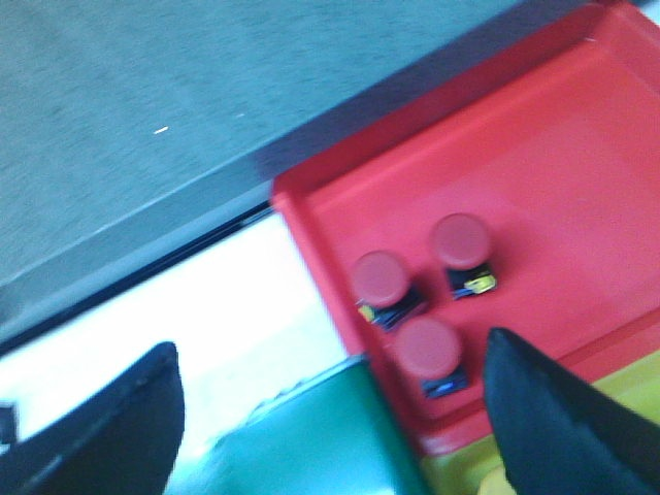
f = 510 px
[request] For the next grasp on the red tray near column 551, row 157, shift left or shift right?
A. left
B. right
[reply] B. right
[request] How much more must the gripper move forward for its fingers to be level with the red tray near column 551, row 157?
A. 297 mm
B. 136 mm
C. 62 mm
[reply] A. 297 mm
